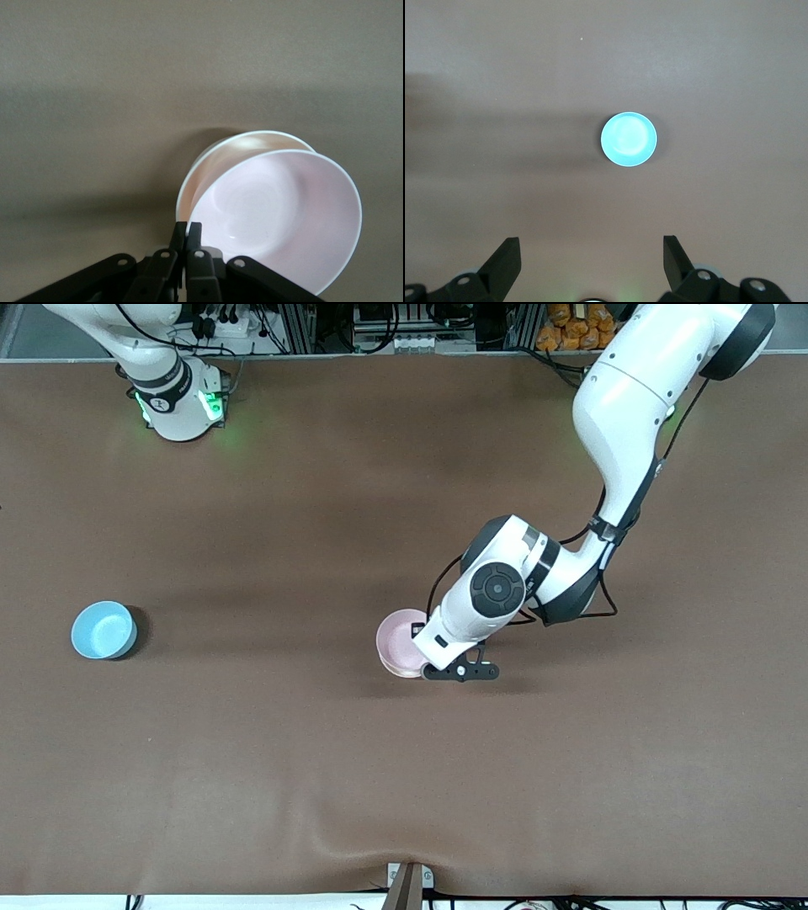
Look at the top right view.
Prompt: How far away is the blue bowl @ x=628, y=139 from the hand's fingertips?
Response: About 41.6 cm.

